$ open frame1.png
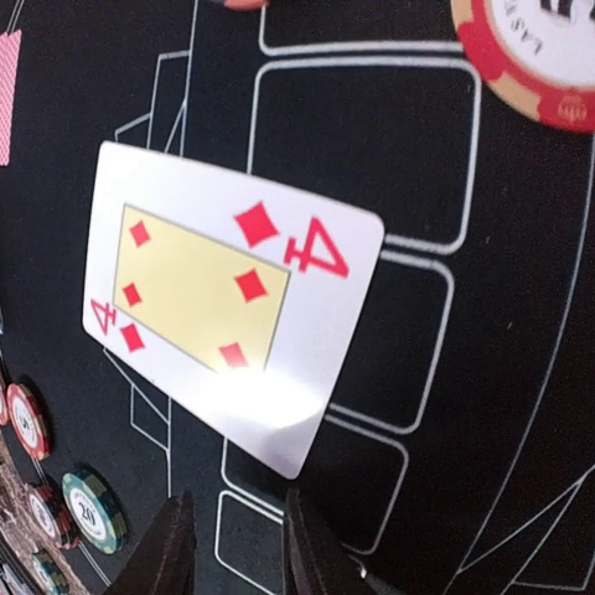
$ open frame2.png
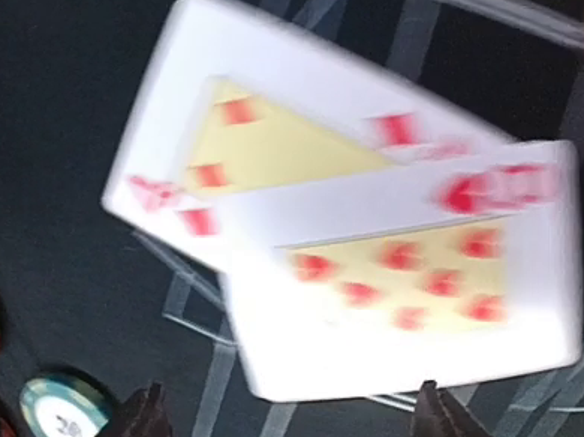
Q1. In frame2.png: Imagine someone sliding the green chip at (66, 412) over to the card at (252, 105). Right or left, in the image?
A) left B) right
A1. B) right

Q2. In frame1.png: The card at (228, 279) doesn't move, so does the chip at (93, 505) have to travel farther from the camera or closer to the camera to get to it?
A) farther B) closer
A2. B) closer

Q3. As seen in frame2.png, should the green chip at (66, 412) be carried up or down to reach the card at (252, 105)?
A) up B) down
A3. A) up

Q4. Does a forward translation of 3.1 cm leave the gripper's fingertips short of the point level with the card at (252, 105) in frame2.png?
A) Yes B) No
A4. A) Yes

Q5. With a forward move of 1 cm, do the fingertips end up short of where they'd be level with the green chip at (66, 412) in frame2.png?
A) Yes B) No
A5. A) Yes

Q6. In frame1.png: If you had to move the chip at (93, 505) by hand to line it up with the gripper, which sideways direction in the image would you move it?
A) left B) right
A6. B) right

